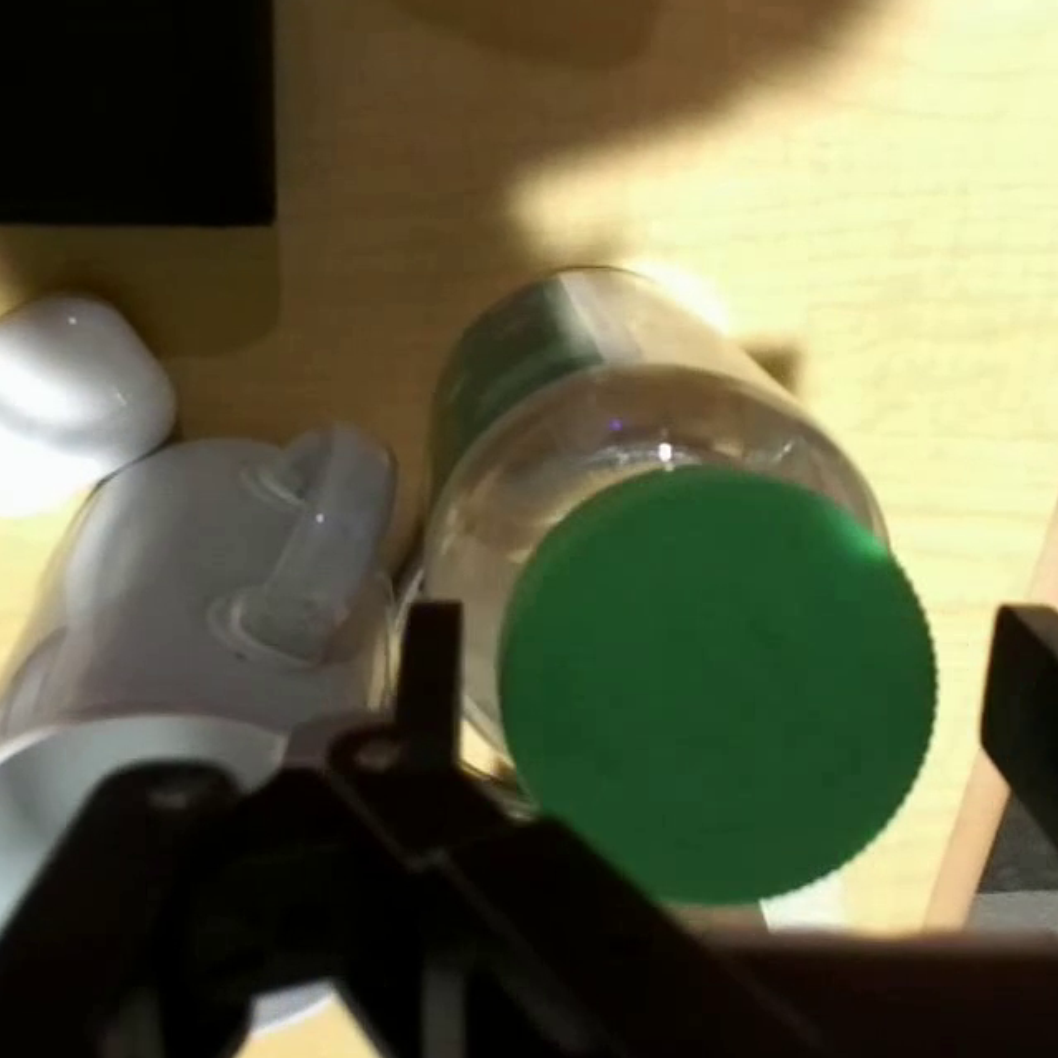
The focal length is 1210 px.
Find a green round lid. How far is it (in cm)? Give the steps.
Pixel: (714, 644)
Edges: (544, 542), (892, 814)
Size in the image = sqrt((892 - 544)^2 + (814 - 542)^2) = 442 px
True size ≈ 5.8 cm
Depth = focal length * true size / size in the image = 1210 * 5.8 / 442 = 15.9 cm
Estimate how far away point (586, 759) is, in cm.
15.5
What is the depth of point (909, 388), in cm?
33.2
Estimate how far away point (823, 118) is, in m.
0.293
